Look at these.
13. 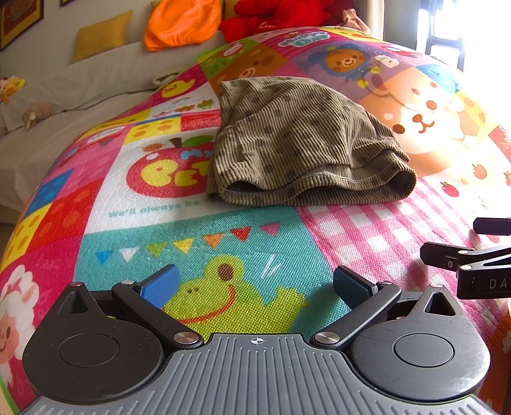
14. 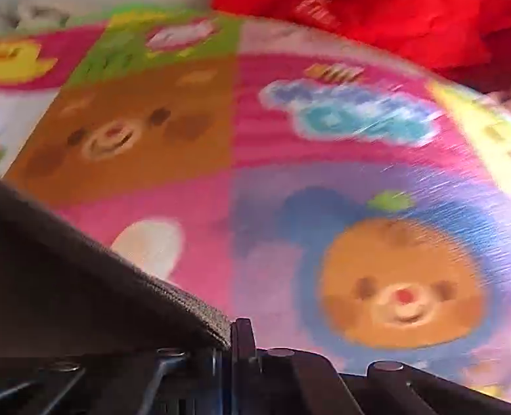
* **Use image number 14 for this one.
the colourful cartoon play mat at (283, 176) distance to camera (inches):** 11.9
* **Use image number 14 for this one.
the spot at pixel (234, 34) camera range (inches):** 20.5
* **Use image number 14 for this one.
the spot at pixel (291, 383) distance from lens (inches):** 3.6
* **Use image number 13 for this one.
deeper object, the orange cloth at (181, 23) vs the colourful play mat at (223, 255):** orange cloth
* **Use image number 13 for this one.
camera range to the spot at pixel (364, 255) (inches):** 6.6
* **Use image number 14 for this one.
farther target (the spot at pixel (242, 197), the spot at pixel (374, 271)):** spot at pixel (242, 197)
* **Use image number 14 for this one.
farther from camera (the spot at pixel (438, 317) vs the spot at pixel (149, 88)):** spot at pixel (149, 88)
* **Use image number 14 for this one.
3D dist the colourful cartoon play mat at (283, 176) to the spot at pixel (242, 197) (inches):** 1.1
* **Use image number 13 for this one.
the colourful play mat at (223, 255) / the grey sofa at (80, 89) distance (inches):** 56.1
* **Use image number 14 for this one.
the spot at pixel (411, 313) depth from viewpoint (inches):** 8.9
